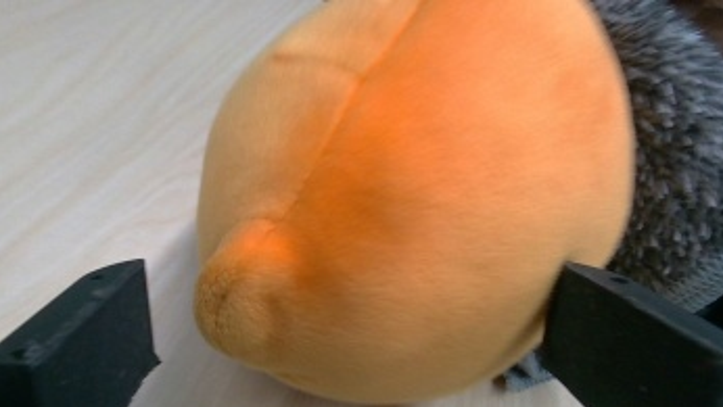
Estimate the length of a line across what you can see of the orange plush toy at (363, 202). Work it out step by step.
True size ≈ 9.3 cm
Endpoints: (199, 202), (630, 202)
Apparent size = 630 - 199 = 431 px
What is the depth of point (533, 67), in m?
0.082
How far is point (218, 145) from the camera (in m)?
0.098
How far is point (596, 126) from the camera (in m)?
0.102
